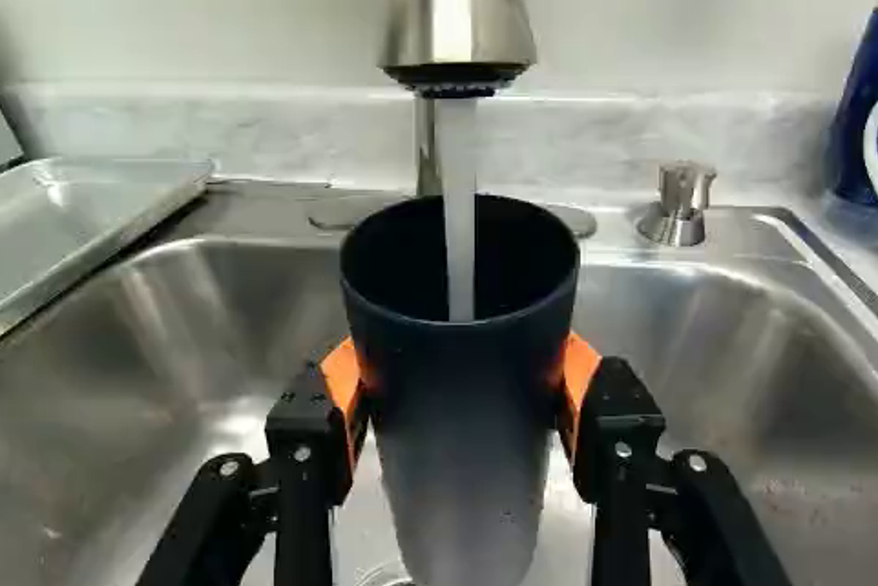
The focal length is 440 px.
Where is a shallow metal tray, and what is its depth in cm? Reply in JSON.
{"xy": [31, 256], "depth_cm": 35.9}
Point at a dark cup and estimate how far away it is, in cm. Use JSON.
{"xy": [462, 446], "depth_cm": 12.1}
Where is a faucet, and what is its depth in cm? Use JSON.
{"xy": [459, 0], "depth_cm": 11.9}
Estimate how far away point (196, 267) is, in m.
0.388
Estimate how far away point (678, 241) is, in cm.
35.4
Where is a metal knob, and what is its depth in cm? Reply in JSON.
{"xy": [679, 207], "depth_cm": 34.9}
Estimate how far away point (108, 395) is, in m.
0.335
